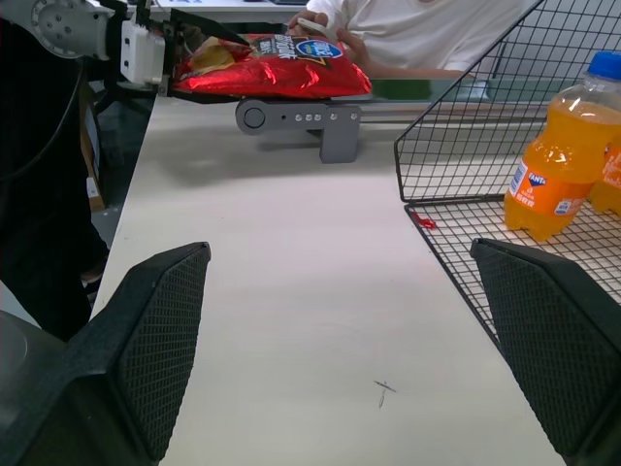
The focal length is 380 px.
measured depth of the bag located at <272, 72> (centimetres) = 39.3
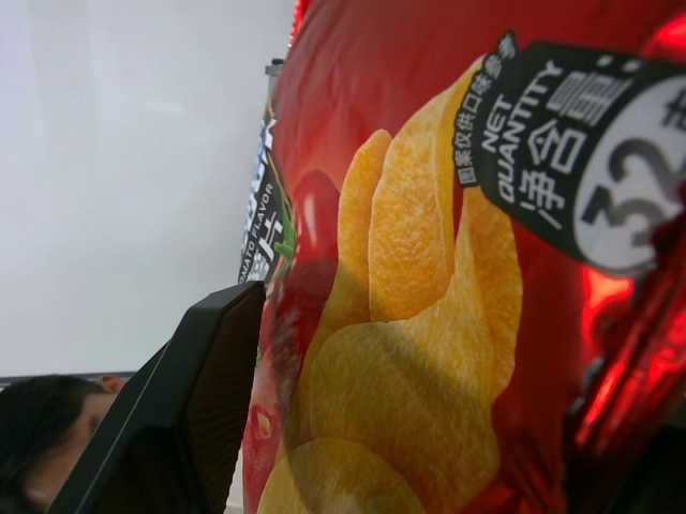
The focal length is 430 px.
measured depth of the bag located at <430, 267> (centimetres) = 7.1
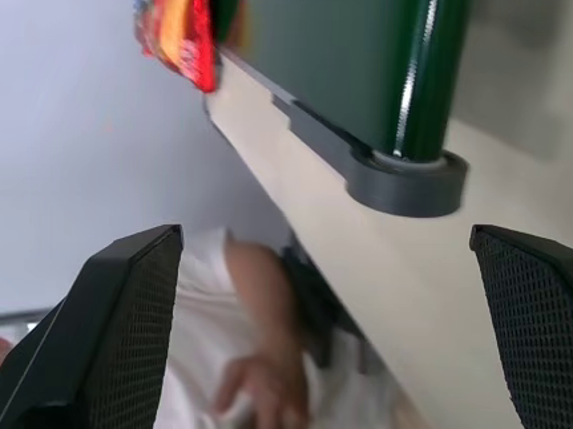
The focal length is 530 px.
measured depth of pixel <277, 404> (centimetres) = 54.7
